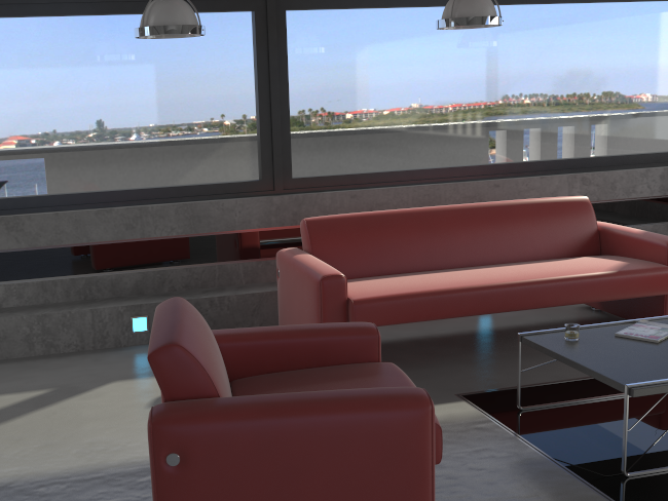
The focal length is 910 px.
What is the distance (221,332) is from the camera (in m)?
4.21

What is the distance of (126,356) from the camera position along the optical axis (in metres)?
6.20

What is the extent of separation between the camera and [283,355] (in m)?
4.20

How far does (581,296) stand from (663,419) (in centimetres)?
126

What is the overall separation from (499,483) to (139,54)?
4.14 metres

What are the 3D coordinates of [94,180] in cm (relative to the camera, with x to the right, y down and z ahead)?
(-178, -52, 667)

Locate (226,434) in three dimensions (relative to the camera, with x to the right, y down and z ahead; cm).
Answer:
(-38, 65, 318)

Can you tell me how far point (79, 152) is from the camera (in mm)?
6601

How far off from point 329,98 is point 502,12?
1587 millimetres

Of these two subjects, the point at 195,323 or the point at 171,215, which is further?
the point at 171,215

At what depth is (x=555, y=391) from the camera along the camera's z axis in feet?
17.5

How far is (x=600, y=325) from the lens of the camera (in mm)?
5101

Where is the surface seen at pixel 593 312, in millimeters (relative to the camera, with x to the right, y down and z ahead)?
(1964, 476, 7084)

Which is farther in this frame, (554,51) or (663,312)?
(554,51)

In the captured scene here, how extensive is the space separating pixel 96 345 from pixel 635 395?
150 inches

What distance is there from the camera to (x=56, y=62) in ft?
21.2

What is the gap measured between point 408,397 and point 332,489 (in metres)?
0.43

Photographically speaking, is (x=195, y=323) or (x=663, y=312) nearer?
(x=195, y=323)

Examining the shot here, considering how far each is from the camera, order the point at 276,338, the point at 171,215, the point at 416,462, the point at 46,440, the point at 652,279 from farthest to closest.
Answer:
the point at 171,215, the point at 652,279, the point at 46,440, the point at 276,338, the point at 416,462

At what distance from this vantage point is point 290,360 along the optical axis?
421 centimetres

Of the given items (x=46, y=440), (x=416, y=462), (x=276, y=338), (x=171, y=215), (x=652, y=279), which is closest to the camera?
(x=416, y=462)

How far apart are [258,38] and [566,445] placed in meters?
3.83

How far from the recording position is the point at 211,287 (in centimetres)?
692
